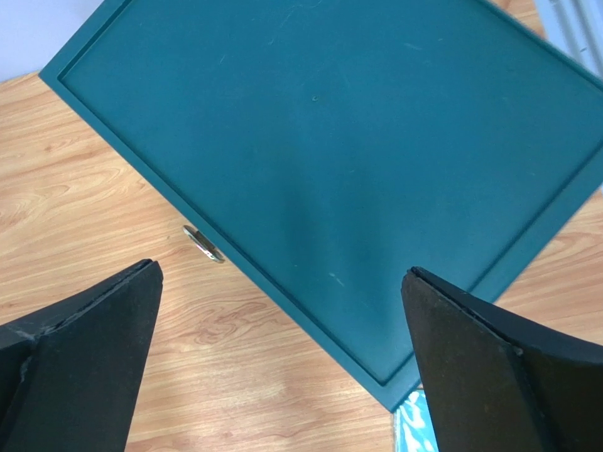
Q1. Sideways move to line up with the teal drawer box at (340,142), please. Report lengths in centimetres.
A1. 3.7 centimetres to the right.

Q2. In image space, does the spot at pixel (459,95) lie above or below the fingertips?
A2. In the picture, the spot at pixel (459,95) is above the fingertips.

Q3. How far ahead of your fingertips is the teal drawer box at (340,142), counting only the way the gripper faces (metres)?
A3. Estimated 0.126 metres.

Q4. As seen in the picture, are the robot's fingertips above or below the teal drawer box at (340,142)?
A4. In the picture, the robot's fingertips are below the teal drawer box at (340,142).

